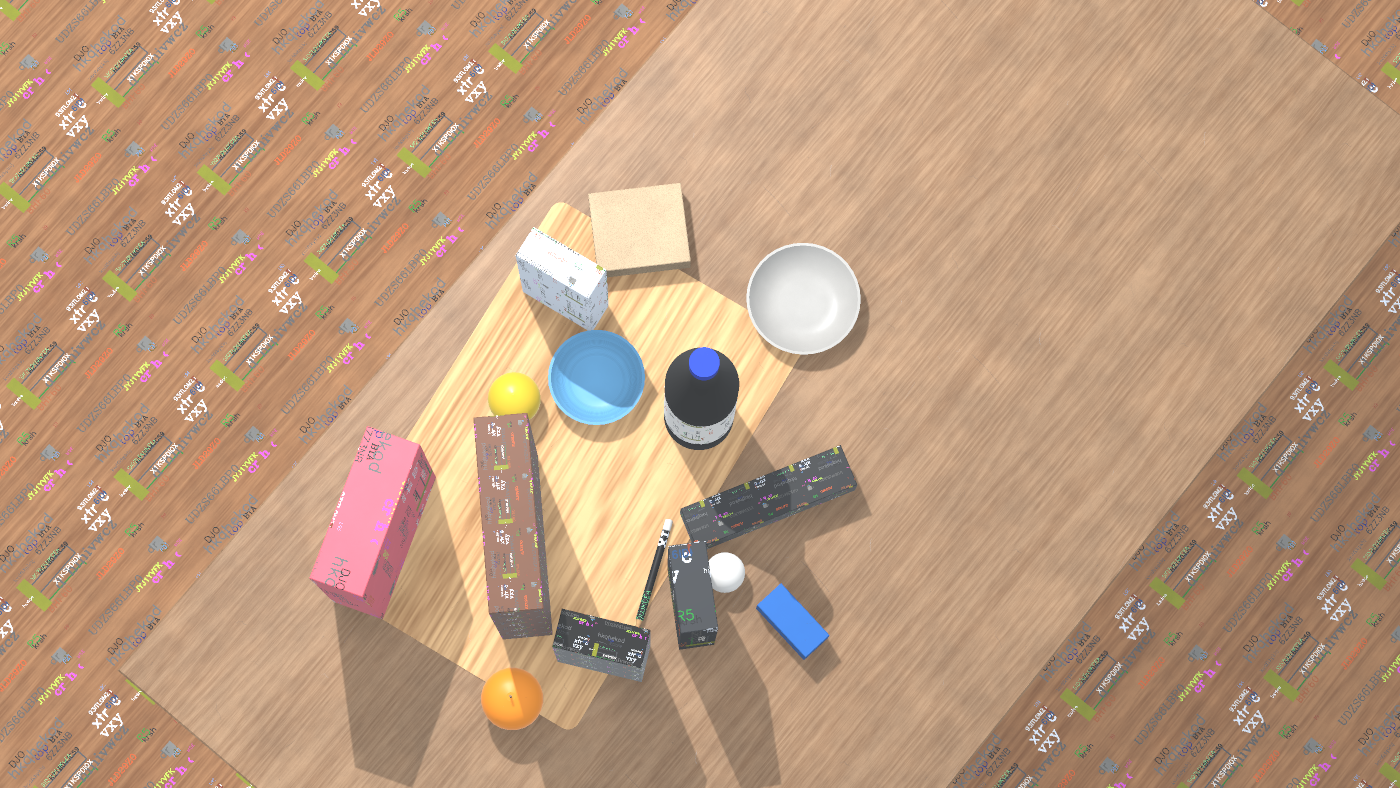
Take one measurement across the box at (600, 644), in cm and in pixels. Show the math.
Actual span ≈ 9.5 cm
Edge pixels: (555, 634), (647, 656)
Apparent span = √((647 - 555)² + (656 - 634)²) = 95 px
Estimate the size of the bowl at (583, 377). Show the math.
Actual span ≈ 10.4 cm
Edge pixels: (548, 377), (644, 377)
Apparent span = 644 - 548 = 96 px
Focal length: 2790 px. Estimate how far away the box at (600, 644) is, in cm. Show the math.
Depth = focal length · actual span / apparent span = 2790 · 9.5 / 95 = 279.0 cm
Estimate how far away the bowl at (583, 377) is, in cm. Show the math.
Depth = focal length · actual span / apparent span = 2790 · 10.4 / 96 = 302.2 cm
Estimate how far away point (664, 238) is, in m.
3.02
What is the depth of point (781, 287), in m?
3.04
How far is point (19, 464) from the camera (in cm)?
373.4
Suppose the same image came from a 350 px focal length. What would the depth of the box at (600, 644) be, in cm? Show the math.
Depth = focal length · actual span / apparent span = 350 · 9.5 / 95 = 35.0 cm
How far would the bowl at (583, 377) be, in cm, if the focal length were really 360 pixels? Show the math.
Depth = focal length · actual span / apparent span = 360 · 10.4 / 96 = 39.0 cm
